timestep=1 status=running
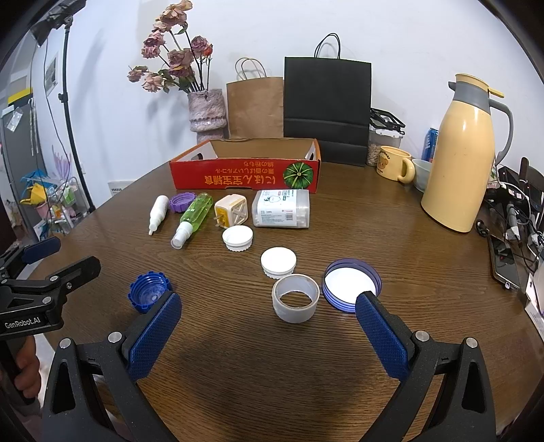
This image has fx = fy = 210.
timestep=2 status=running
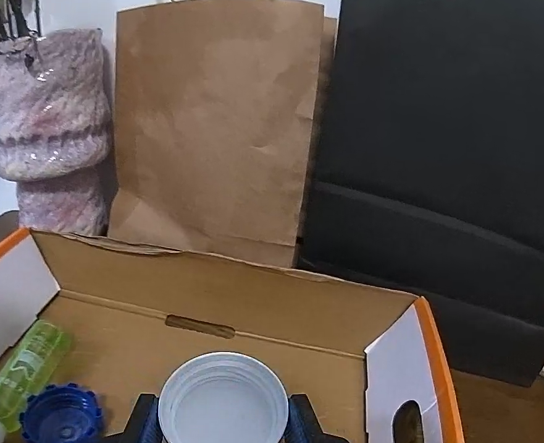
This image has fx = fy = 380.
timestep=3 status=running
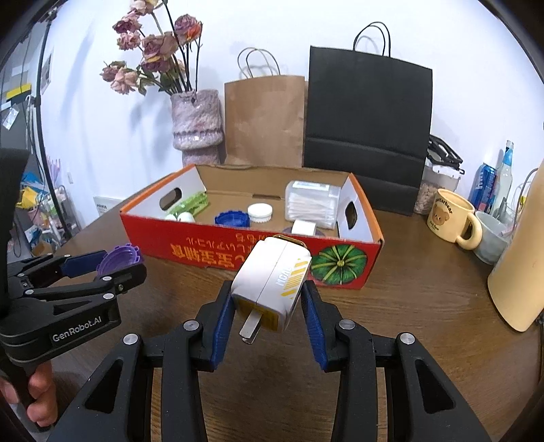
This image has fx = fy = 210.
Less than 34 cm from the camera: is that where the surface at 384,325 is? yes
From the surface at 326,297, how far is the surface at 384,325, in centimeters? 7.3
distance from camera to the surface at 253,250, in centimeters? 11.6
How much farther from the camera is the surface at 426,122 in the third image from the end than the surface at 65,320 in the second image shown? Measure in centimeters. 22.5
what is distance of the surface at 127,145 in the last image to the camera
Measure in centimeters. 64.1
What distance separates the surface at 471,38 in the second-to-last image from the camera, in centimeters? 21.0
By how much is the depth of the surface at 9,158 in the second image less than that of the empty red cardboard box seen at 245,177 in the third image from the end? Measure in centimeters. 10.7
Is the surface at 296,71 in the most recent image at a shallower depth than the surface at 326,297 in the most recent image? no
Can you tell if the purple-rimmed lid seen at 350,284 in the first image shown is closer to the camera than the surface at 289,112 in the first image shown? yes
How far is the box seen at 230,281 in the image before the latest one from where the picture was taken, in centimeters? 27.4
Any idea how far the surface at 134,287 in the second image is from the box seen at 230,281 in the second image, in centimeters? 8.2
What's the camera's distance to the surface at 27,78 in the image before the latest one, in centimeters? 27.4
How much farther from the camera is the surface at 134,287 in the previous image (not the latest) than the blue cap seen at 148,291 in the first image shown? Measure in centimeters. 7.8
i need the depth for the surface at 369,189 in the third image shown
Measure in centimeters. 38.1
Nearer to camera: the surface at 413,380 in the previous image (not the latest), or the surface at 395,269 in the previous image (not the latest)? surface at 413,380 in the previous image (not the latest)
